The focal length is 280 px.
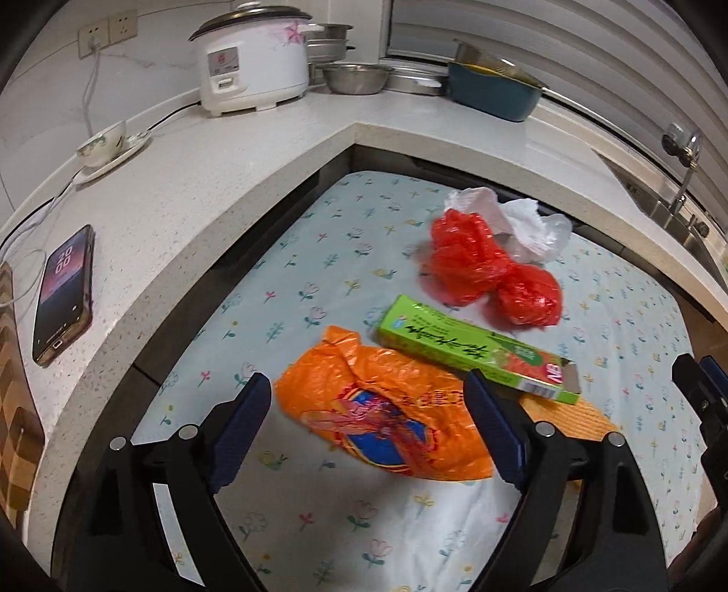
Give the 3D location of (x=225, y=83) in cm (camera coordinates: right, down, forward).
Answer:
(-25.4, -38.7, 35.5)

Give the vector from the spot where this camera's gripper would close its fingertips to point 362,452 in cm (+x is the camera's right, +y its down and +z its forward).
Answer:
(-0.1, 6.0, 2.1)

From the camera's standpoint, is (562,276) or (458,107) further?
(458,107)

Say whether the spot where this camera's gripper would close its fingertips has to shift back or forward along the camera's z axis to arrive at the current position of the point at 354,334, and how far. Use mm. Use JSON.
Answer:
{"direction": "forward", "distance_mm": 63}

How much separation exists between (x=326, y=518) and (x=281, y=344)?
14.1cm

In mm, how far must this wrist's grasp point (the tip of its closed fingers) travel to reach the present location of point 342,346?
61

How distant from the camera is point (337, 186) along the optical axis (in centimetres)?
39.0

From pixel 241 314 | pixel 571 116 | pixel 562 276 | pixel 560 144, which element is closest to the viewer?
pixel 241 314

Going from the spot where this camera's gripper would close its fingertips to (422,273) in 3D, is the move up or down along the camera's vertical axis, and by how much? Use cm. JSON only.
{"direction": "up", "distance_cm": 5.8}

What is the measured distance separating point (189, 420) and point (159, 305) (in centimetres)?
9.3

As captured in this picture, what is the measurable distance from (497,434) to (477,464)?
9.2 centimetres

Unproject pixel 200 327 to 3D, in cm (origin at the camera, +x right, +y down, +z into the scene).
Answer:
(-15.8, 3.1, 23.6)

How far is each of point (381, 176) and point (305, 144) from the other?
0.465 feet

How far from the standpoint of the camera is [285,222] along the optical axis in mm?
315

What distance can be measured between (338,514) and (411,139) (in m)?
0.445

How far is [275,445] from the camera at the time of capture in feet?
0.559

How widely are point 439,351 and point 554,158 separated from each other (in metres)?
0.463

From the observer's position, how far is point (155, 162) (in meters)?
0.304

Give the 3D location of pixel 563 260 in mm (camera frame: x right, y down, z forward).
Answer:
(266, -47, 306)

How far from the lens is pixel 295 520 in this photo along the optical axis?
5.36 inches

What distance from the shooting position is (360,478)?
15.9 centimetres

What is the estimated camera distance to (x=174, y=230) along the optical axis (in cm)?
20.0

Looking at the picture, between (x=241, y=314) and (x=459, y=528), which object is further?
(x=241, y=314)

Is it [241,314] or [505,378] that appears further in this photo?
[241,314]

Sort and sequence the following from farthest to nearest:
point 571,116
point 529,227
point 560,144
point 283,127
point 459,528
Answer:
point 571,116, point 560,144, point 283,127, point 529,227, point 459,528

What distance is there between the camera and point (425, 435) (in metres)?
0.167

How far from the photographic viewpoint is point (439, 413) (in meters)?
0.169
